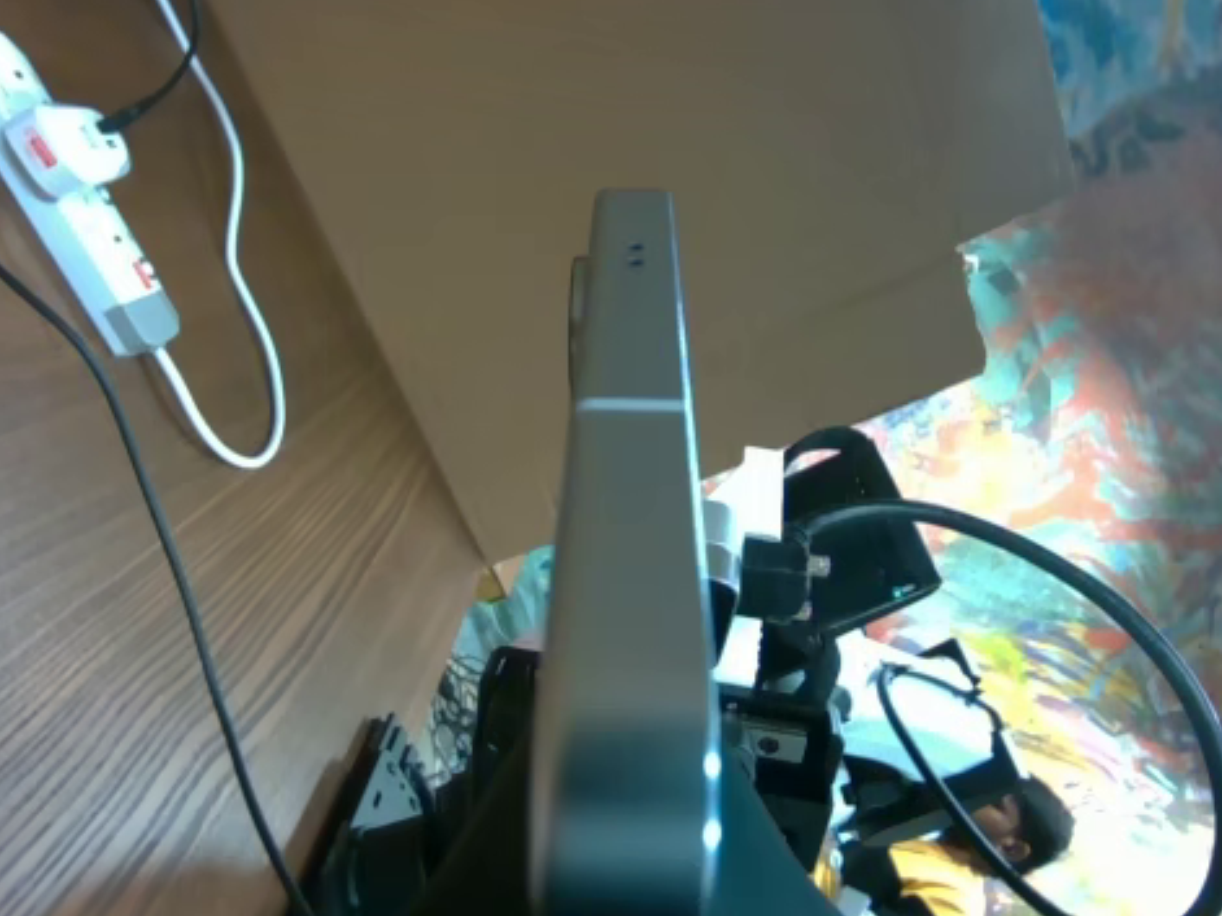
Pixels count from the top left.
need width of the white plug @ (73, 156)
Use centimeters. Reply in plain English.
The real-world width of the white plug @ (73, 156) is close to 4.6 cm.

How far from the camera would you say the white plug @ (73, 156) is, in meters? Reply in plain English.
The white plug @ (73, 156) has a depth from the camera of 0.489 m.

